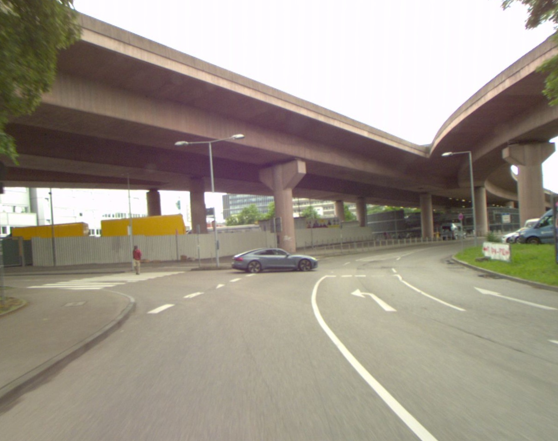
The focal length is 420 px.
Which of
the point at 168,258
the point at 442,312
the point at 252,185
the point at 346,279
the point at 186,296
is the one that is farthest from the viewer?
the point at 252,185

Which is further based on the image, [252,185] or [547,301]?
[252,185]

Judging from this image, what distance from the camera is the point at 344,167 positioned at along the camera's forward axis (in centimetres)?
5600

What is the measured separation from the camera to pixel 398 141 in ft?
184

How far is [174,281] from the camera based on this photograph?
771 inches

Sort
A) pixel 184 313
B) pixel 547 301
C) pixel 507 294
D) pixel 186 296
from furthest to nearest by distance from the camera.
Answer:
pixel 186 296, pixel 507 294, pixel 547 301, pixel 184 313

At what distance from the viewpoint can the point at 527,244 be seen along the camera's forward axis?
93.7 ft

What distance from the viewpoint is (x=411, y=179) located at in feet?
233

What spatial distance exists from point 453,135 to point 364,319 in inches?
1886

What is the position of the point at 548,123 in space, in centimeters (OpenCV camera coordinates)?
(2140, -772, 3861)

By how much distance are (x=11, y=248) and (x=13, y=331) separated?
1167 inches

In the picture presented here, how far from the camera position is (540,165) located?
43214mm

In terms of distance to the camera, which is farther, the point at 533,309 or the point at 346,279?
the point at 346,279

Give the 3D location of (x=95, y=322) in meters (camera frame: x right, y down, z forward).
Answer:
(-4.01, 2.19, 8.52)

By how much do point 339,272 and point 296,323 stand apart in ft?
45.0

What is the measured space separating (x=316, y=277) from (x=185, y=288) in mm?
6047

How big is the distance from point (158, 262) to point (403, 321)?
96.3 feet

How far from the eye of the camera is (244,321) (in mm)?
8574

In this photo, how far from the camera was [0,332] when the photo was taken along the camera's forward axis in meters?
6.99

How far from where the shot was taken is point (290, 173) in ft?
151

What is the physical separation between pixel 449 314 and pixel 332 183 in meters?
69.2

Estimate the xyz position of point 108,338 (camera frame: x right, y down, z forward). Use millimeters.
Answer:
(-3118, 2120, 7121)
